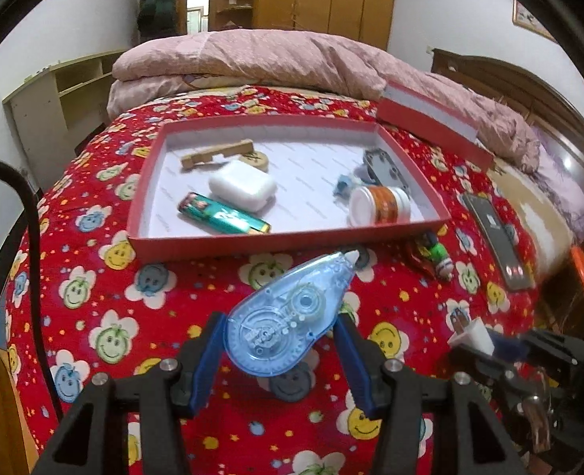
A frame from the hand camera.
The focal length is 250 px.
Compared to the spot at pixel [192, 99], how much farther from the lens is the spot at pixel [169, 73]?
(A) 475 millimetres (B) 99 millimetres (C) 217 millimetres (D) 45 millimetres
B
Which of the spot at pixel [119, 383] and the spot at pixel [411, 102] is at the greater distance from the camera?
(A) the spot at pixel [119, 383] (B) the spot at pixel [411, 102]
B
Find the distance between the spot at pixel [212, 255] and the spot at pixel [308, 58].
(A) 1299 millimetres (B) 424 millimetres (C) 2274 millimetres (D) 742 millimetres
D
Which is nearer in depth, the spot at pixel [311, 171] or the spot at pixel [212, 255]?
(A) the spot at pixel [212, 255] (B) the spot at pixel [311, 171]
A
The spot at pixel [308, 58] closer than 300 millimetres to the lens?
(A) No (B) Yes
A
